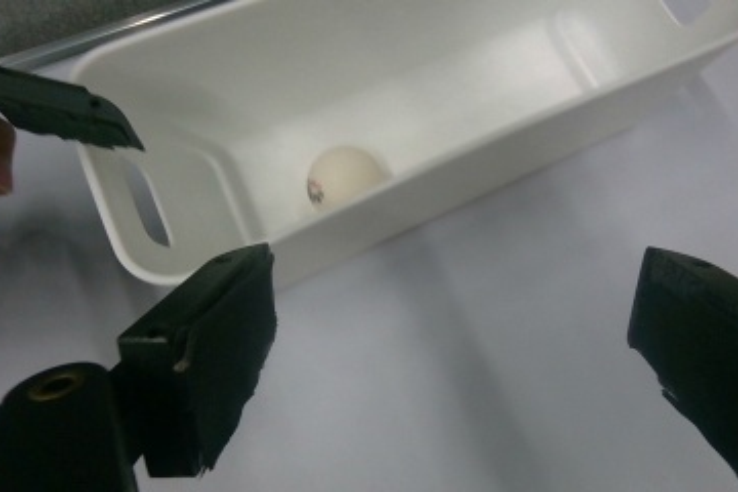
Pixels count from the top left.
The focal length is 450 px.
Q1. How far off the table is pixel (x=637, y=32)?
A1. 4 cm.

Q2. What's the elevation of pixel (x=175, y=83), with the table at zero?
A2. 7 cm.

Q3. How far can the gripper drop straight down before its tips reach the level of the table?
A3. 14 cm.

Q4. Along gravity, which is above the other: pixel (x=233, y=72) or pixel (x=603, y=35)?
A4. Pixel (x=233, y=72).

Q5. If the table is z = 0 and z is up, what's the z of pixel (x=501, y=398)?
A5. 0 cm.

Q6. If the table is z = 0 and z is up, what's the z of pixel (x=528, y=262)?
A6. 0 cm.

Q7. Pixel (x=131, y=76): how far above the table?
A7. 8 cm.

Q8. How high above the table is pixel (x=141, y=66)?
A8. 9 cm.

